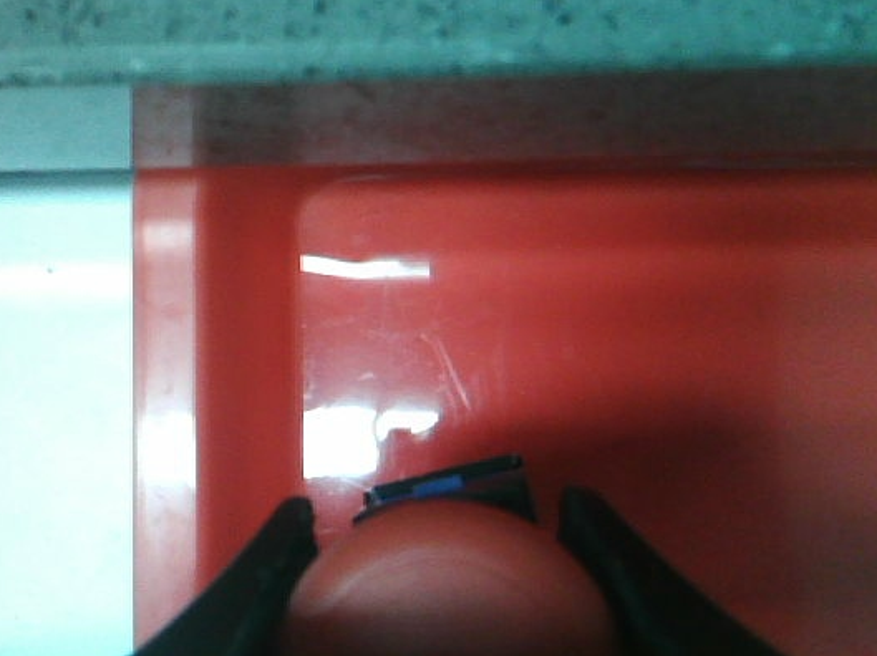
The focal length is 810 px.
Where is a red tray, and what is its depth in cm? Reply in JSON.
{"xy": [657, 338], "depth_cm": 17.7}
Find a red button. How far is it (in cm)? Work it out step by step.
Position in the image: (446, 630)
Edges: (284, 626), (612, 626)
Size in the image = 612 − 284 = 328 px
Physical size ≈ 3.4 cm
Distance = focal length × physical size ÷ size in the image = 810 × 3.4 ÷ 328 = 8.4 cm
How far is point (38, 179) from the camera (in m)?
0.185
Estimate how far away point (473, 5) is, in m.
0.087
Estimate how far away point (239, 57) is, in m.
0.088
